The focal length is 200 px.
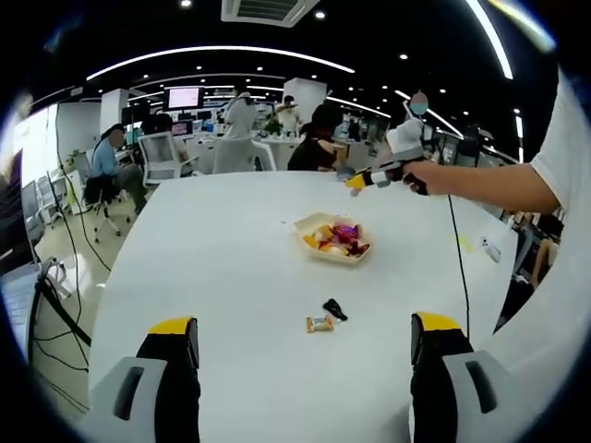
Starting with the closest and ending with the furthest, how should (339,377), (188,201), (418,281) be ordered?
(339,377)
(418,281)
(188,201)

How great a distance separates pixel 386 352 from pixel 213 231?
0.490m

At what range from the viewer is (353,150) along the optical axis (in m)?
4.565

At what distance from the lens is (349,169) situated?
1053mm

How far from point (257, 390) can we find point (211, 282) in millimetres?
223

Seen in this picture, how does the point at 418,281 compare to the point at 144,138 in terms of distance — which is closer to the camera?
the point at 418,281

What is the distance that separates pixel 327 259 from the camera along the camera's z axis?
44.8 centimetres

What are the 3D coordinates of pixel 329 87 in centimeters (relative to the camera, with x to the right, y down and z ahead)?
(85.9, -421.9, 477.9)

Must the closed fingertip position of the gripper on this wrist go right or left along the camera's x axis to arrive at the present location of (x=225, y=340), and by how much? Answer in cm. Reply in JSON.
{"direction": "left", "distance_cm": 11.1}

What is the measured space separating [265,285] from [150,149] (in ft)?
6.164

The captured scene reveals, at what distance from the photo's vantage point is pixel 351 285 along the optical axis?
0.381 metres

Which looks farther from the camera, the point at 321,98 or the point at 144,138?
the point at 321,98

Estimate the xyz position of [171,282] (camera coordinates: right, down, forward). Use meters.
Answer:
(-0.259, 0.112, 0.318)

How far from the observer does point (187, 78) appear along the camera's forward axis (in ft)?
12.576

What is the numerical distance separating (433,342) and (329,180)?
1.036 m

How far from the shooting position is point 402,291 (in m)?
0.370

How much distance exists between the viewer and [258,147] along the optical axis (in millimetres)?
1150

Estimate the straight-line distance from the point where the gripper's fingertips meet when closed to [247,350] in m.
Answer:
0.188

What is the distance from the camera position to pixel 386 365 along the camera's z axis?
22.4 cm

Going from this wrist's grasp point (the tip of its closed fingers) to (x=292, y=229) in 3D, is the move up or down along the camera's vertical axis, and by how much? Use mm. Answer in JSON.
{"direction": "up", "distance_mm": 43}

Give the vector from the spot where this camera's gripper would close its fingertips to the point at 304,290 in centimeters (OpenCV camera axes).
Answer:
(0.9, 7.0, 23.6)

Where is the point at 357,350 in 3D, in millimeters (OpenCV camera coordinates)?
(89, 192, 252)

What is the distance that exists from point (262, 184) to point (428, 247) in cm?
72.8

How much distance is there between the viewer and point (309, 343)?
0.857 ft

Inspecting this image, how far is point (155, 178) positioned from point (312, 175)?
159.6cm

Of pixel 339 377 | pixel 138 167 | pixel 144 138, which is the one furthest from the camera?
pixel 138 167

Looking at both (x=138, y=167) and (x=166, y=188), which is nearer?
(x=166, y=188)
